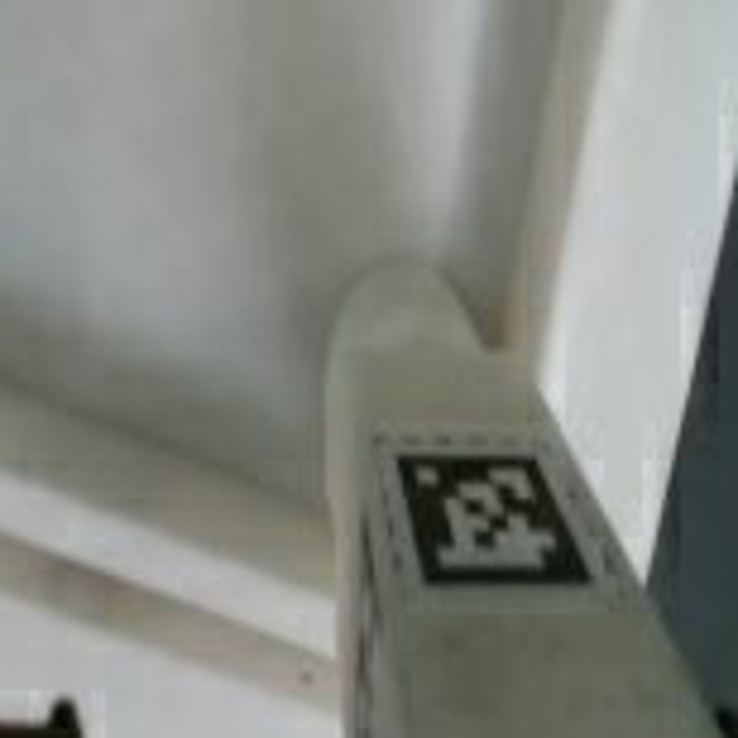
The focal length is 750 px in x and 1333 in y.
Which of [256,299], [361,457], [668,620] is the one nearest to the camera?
[361,457]

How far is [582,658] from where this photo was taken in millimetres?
83

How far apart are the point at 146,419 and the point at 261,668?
4.2cm

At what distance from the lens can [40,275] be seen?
15.8 centimetres

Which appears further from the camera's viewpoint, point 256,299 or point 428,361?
point 256,299

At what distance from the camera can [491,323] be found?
0.17 metres

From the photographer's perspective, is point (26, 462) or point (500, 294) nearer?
point (26, 462)

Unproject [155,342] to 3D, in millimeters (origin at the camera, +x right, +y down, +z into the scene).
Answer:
(-46, -3, 162)

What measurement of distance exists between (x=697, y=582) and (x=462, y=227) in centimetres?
7.5

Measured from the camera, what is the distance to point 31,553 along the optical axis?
14.2cm

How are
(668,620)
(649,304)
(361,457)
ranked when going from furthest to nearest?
(668,620) > (649,304) > (361,457)

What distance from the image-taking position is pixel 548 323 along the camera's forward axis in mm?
140

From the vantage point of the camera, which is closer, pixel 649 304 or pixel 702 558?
pixel 649 304

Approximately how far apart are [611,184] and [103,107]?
0.10m

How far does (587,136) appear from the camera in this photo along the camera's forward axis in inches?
5.31

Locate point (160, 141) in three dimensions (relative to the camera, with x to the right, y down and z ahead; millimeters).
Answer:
(-43, -27, 156)

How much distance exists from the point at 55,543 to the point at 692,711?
0.362 ft

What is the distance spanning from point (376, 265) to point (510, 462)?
0.06m

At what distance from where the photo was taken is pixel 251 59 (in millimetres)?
155

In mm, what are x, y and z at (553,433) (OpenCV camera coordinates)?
(28, 5, 115)

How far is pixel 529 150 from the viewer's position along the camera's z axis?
0.16m

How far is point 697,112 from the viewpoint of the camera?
0.14 meters
